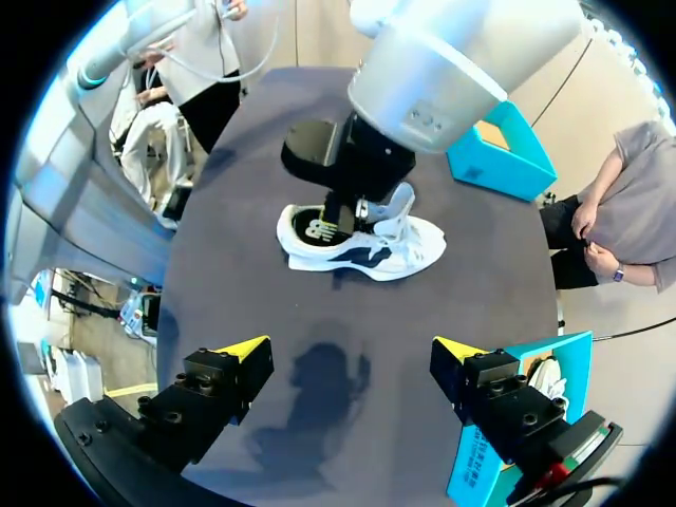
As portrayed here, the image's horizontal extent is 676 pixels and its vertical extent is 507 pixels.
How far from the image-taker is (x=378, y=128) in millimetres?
129

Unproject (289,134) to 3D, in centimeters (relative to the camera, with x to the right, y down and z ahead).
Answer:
(-5.7, -11.4, 17.5)

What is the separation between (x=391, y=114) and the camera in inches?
4.56

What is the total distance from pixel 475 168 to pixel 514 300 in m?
0.323

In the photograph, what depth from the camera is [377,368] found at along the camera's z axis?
0.348 meters

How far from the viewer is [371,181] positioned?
0.624ft

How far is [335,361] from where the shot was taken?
346mm

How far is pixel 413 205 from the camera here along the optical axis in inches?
17.88

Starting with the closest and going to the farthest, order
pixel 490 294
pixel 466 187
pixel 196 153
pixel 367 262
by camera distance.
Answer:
pixel 367 262 → pixel 490 294 → pixel 466 187 → pixel 196 153

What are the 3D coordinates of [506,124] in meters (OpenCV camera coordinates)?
(0.575, -0.508, 0.565)

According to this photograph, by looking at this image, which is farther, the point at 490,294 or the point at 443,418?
the point at 490,294

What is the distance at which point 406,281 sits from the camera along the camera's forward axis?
400mm

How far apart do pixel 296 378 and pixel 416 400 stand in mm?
218

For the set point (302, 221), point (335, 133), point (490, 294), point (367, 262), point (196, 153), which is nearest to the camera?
point (335, 133)

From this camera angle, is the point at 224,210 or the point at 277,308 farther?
the point at 224,210

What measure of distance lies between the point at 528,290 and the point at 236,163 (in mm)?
787

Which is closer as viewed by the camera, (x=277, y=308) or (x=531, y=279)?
(x=277, y=308)

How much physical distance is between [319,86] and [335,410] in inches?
35.62

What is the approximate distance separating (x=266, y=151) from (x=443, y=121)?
483 mm

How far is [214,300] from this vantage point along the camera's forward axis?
1.166 ft

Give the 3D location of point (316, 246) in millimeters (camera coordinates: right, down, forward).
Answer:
(-53, -19, 323)

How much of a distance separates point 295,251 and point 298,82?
0.686 metres

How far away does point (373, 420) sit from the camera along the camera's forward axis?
316 mm
